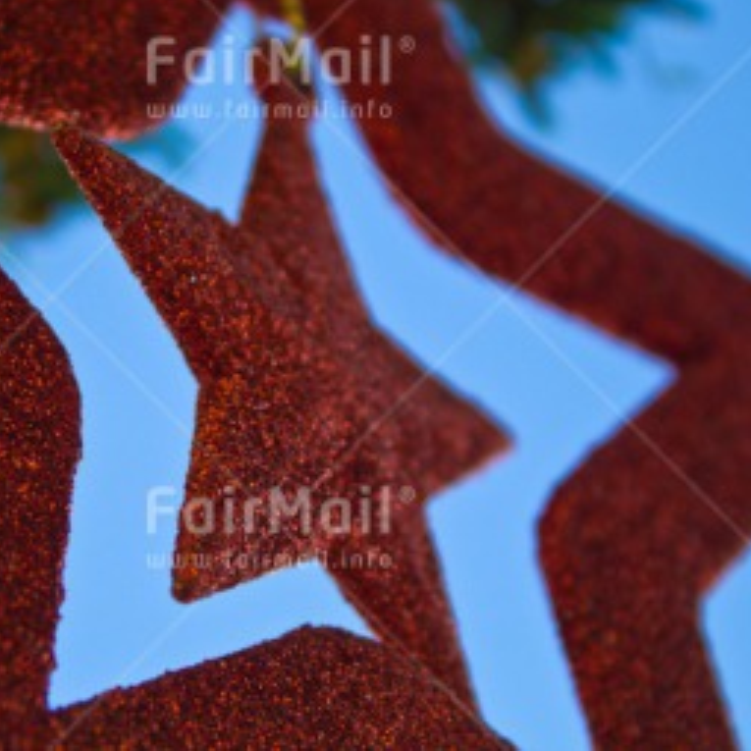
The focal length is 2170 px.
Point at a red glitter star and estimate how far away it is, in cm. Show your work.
Pixel: (293, 390)
Edges: (69, 131), (463, 696)
Size in the image = √((463 - 69)² + (696 - 131)²) = 689 px
True size ≈ 5.0 cm
Depth = focal length · true size / size in the image = 2170 · 5.0 / 689 = 15.7 cm
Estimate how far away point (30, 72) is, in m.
0.162
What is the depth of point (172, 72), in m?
0.173
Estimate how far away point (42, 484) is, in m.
0.143
